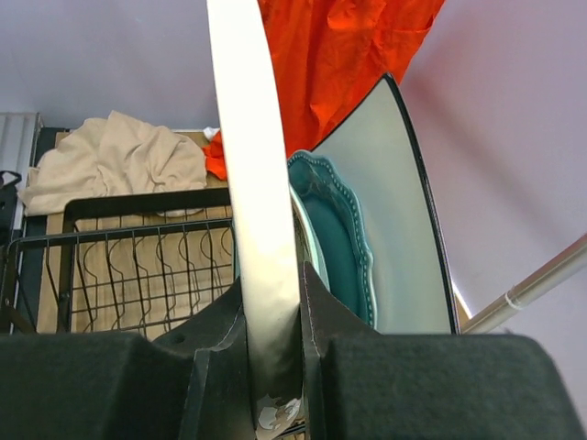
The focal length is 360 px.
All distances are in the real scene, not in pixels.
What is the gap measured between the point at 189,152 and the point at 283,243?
659 millimetres

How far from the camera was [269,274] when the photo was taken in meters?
0.090

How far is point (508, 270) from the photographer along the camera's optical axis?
609 millimetres

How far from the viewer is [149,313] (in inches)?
20.64

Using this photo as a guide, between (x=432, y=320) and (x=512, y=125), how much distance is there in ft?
1.718

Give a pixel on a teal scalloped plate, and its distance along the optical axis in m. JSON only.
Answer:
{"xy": [345, 247], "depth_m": 0.239}

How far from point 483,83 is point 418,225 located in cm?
55.4

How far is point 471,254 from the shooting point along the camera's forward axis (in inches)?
26.63

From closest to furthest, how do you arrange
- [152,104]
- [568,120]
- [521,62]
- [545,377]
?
[545,377], [568,120], [521,62], [152,104]

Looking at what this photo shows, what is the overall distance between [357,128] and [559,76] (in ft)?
1.493

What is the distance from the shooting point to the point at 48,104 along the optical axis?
2.312 ft

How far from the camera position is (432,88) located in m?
0.732

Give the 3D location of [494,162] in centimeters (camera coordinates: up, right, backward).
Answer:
(10.2, 34.2, -61.6)

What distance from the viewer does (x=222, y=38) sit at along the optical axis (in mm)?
90

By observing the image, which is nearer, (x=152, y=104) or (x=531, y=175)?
(x=531, y=175)

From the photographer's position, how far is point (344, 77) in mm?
628

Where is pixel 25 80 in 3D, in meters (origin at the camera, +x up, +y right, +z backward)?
(0.260, -0.497, -0.653)

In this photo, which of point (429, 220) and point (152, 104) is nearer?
point (429, 220)
